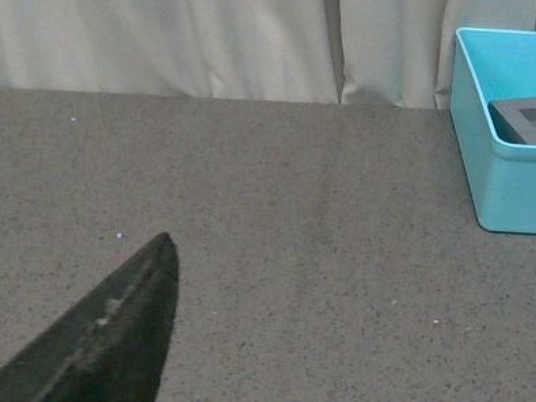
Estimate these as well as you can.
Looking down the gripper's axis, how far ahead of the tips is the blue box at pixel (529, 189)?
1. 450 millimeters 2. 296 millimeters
2
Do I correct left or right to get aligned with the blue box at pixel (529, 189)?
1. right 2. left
1
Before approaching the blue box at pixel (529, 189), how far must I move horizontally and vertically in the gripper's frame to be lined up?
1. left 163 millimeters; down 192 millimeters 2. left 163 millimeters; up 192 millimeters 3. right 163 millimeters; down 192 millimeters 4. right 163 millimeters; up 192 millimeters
3
